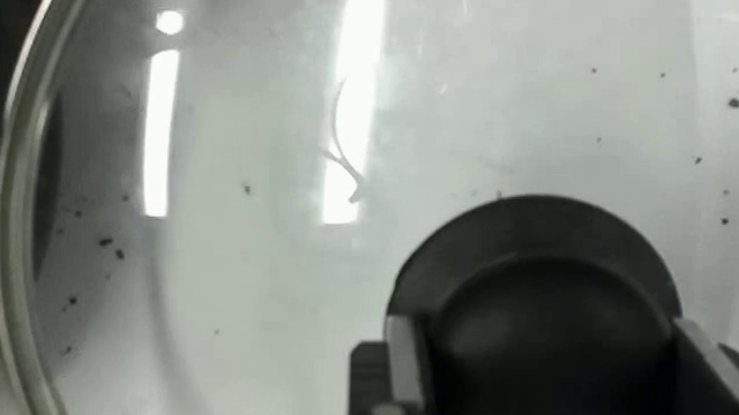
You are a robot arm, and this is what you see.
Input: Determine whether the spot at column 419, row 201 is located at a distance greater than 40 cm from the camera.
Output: no
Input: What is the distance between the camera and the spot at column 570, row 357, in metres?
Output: 0.153 m
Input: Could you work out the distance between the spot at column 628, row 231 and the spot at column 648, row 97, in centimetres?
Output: 7.1 cm
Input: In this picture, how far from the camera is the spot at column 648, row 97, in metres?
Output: 0.235 m
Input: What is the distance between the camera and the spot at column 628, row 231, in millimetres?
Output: 177 mm
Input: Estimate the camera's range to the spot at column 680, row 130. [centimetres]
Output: 23.4 cm
